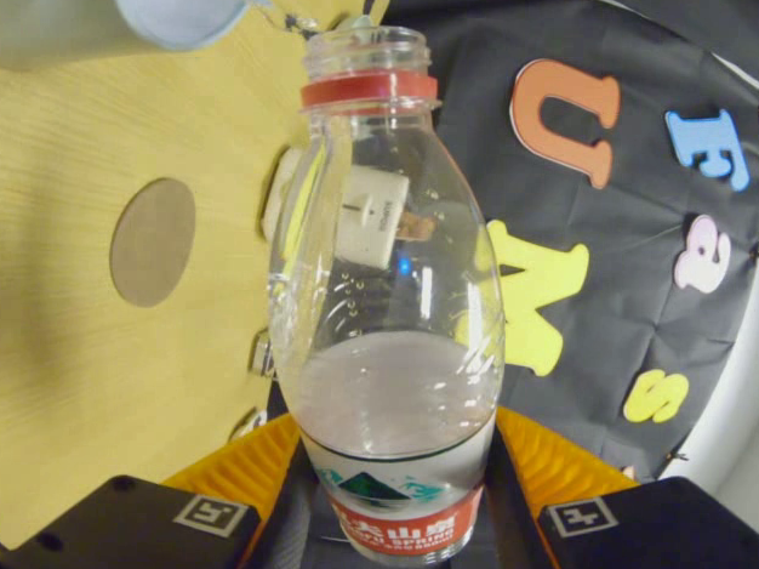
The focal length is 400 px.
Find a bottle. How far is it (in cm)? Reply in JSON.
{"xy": [389, 290], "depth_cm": 8.4}
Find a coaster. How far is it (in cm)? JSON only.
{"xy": [153, 242], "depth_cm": 25.0}
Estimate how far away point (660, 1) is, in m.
0.726
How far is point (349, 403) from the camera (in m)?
0.089
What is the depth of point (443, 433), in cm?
9.0
